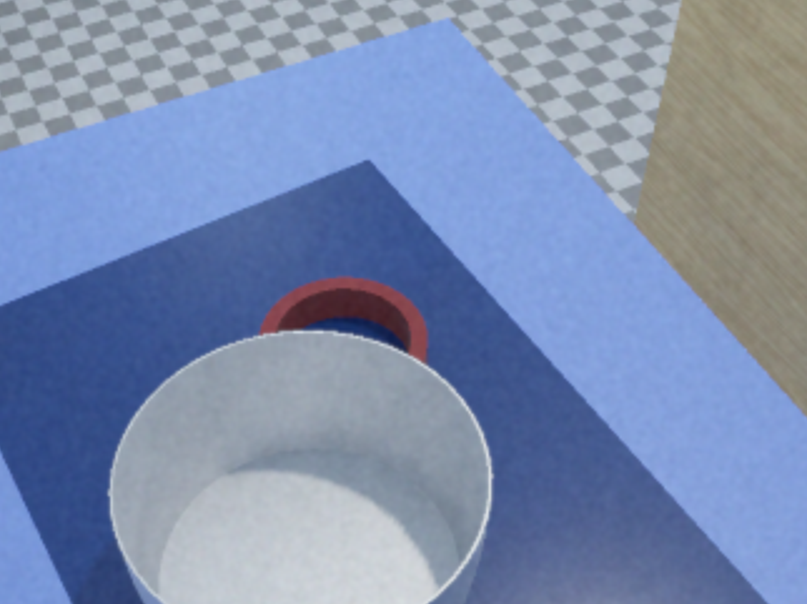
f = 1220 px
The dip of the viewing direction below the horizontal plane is 47 deg.
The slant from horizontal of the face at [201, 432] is 83 deg.
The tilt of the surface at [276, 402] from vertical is 7 deg.
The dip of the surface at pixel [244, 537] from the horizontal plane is 0 deg.
